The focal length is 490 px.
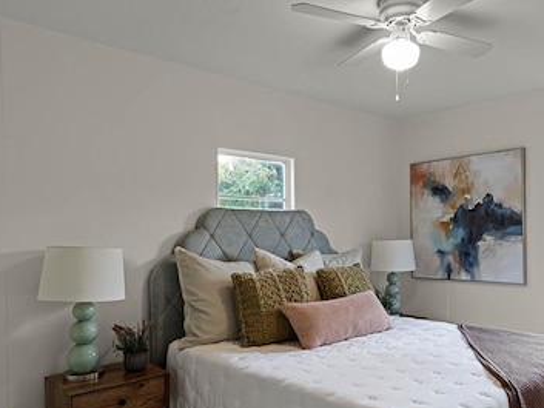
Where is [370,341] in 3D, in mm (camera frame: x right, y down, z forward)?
(567, 786, 2705)

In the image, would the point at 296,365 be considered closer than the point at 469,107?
Yes

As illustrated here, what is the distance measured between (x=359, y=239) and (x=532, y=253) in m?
1.47

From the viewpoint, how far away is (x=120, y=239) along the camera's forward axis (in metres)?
3.07

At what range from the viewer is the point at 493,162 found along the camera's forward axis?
12.8 ft

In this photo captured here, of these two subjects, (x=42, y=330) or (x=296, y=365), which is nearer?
(x=296, y=365)

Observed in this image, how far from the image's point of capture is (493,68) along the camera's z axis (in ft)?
10.6

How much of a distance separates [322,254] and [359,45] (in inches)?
62.4

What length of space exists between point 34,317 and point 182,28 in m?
1.75

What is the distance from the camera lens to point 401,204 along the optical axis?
4689mm

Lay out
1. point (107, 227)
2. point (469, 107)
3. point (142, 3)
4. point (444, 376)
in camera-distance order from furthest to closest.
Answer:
point (469, 107) → point (107, 227) → point (142, 3) → point (444, 376)

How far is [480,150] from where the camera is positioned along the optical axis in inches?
159

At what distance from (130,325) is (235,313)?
66 cm

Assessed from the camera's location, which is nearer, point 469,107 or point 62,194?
point 62,194

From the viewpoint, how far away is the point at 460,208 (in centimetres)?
415

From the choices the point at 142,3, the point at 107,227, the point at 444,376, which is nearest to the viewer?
the point at 444,376

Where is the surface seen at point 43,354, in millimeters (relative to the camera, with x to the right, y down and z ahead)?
(-1214, 824, 2772)

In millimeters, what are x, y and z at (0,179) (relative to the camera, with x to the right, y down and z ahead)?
(-1364, -113, 2725)

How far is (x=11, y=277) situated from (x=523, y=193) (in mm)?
3515

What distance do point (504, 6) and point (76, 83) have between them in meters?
2.34

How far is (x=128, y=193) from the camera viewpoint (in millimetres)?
3125

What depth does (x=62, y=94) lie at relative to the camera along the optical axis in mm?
2955

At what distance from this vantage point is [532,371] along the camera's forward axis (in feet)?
6.59
